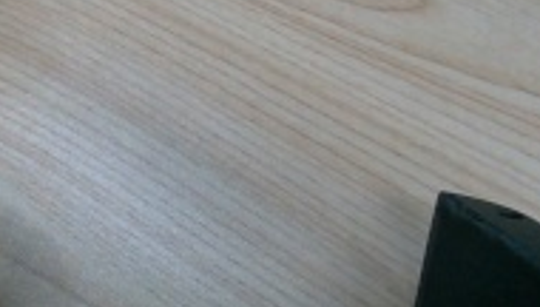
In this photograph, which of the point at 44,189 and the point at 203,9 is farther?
the point at 203,9

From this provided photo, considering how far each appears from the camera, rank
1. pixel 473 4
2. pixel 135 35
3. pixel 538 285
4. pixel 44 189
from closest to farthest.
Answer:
pixel 538 285 < pixel 44 189 < pixel 135 35 < pixel 473 4

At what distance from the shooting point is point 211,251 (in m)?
0.108

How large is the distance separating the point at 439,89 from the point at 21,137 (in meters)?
0.085

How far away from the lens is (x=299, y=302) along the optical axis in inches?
4.17

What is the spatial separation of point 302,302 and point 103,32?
7.0cm

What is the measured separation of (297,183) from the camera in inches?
4.68

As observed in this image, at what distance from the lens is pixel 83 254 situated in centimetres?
10.3

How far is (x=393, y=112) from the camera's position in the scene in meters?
0.132

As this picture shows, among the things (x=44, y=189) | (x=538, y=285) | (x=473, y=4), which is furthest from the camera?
(x=473, y=4)

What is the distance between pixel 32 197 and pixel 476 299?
0.073 meters

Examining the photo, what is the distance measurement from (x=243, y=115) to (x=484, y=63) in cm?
5.3

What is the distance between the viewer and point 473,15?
0.150m

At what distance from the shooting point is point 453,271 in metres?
0.088

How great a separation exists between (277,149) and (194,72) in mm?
24

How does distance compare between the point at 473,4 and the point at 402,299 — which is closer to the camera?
the point at 402,299

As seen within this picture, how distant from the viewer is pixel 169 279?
0.104 meters

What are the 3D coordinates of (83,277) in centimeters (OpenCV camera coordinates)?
(-3.2, 2.1, 10.1)

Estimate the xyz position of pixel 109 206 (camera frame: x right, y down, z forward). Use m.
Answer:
(-0.029, 0.009, 0.109)

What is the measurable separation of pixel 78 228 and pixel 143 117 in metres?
0.027

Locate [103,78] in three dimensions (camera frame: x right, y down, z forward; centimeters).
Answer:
(-3.4, -1.6, 12.5)

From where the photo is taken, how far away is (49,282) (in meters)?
0.099

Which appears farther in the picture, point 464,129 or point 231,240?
point 464,129
